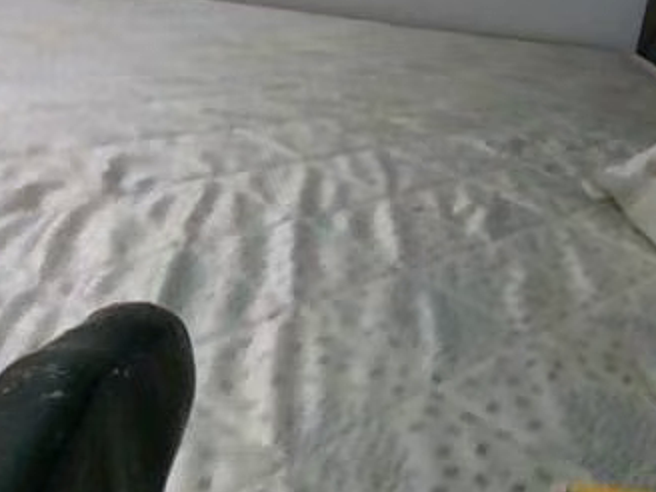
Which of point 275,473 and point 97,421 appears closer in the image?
point 97,421

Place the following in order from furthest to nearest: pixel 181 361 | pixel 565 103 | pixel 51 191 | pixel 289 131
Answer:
1. pixel 565 103
2. pixel 289 131
3. pixel 51 191
4. pixel 181 361

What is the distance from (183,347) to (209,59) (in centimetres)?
90.9

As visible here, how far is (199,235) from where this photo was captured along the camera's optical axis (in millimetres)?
540

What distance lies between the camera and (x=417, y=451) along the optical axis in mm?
357

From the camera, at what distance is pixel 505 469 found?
1.159ft

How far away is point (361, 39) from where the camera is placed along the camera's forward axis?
118.4 centimetres

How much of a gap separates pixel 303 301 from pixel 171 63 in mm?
539

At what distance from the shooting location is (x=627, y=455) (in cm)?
37.3

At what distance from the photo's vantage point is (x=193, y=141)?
2.314ft

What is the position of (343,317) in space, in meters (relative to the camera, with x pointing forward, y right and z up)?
(0.461, 0.009, -0.041)

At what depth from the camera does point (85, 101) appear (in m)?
0.774

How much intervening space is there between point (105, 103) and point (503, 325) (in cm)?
46.4

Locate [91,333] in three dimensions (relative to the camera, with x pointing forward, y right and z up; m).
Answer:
(0.088, -0.025, -0.009)

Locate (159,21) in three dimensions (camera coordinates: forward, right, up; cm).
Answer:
(113.5, -22.5, 30.1)

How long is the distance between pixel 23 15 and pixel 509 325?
835 millimetres

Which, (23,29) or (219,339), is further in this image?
(23,29)

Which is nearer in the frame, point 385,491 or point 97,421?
point 97,421

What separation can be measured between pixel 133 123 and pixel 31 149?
0.105 meters

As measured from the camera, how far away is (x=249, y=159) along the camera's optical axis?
2.232 ft

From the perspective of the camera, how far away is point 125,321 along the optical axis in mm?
93

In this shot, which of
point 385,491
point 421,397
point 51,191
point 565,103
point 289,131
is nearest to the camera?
point 385,491

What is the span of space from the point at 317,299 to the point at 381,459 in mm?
144
